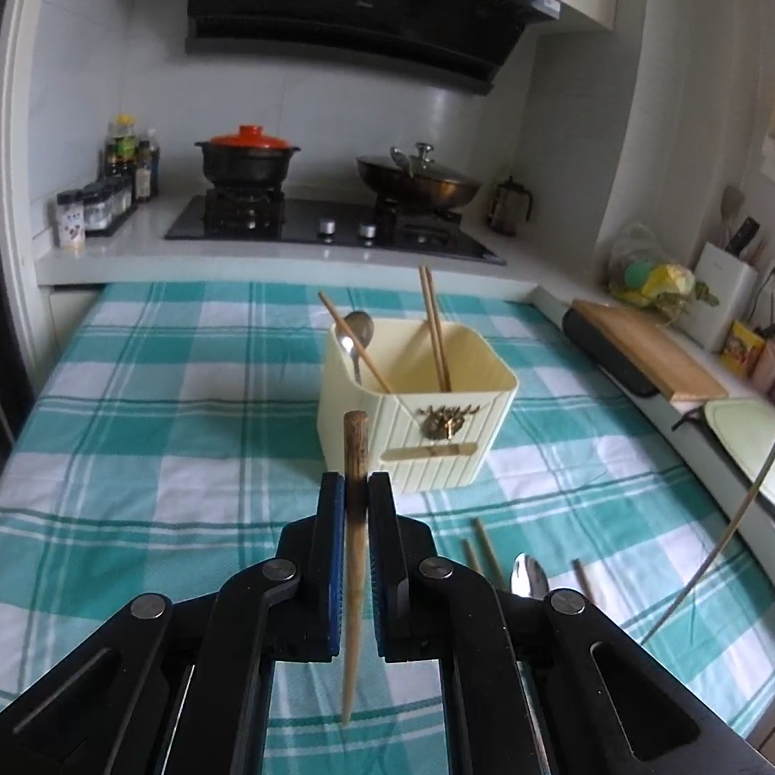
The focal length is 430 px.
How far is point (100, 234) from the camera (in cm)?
73.8
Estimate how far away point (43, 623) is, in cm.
22.2
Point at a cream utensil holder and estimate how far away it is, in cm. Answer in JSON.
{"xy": [437, 450], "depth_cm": 37.8}
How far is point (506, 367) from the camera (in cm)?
39.3
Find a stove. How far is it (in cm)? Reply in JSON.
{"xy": [226, 214], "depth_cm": 87.5}
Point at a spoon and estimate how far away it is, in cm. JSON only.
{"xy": [360, 323], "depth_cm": 41.5}
